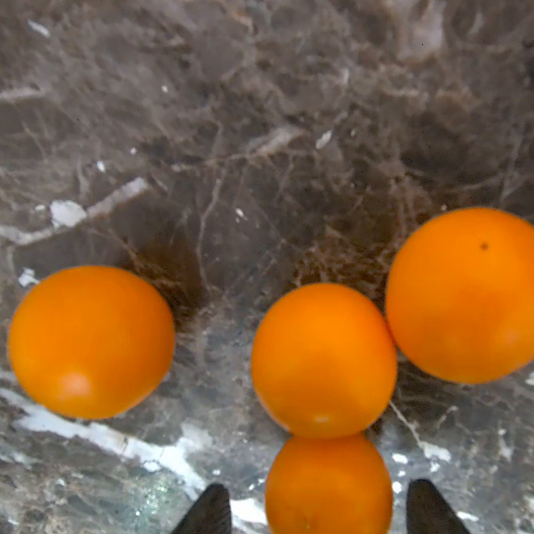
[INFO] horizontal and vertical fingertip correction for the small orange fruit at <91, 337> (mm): 47 to the left; 48 up
